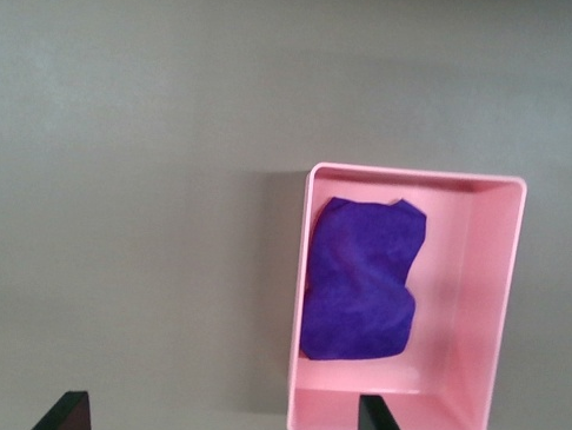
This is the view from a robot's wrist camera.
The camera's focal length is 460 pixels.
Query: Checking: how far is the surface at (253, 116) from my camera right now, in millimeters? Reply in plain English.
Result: Looking through the camera, the surface at (253, 116) is about 579mm away.
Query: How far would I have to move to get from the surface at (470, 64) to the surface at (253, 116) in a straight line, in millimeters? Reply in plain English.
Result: The surface at (253, 116) lies at a distance from the surface at (470, 64) of about 281mm.
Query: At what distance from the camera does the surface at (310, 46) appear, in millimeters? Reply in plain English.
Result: From where the picture was taken, the surface at (310, 46) is about 576mm away.
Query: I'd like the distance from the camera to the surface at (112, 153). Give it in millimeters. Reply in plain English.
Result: From the viewpoint of this photo, the surface at (112, 153) is 569mm away.
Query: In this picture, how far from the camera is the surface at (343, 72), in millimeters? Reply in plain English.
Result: The range from the camera to the surface at (343, 72) is 583mm.
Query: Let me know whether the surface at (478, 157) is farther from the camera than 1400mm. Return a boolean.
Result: False
